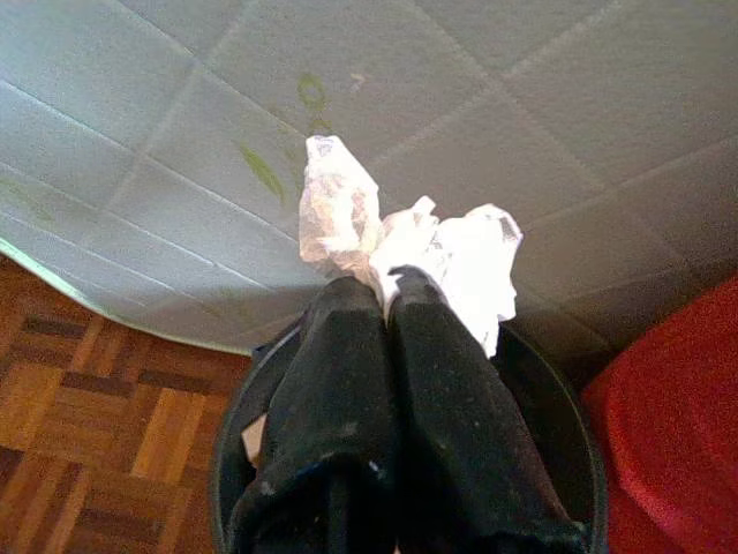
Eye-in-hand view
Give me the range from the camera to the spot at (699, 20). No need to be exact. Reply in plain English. It's about 160 millimetres away.
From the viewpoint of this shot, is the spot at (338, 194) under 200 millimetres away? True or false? True
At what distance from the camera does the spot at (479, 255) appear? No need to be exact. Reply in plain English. Roughly 125 millimetres from the viewpoint.
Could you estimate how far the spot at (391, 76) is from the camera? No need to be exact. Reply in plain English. Looks like 205 millimetres.
